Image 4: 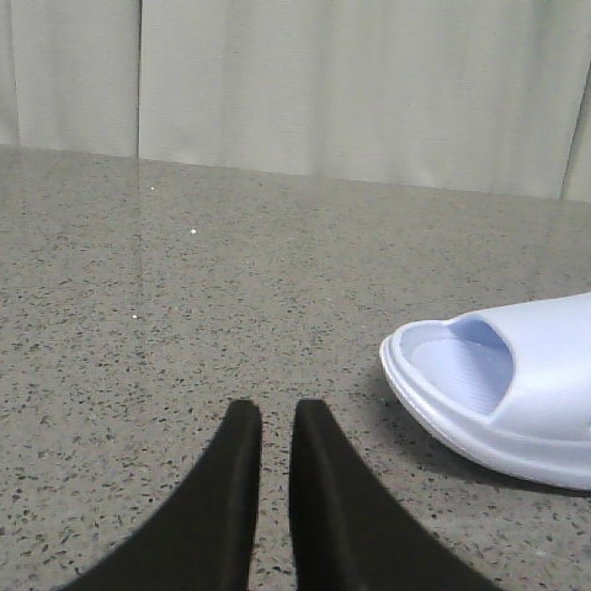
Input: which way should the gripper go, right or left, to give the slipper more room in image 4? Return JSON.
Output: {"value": "left"}
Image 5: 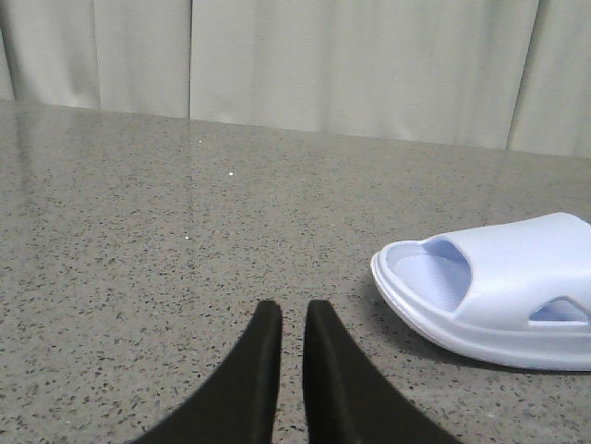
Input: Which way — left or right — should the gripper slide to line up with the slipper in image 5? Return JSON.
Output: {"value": "right"}
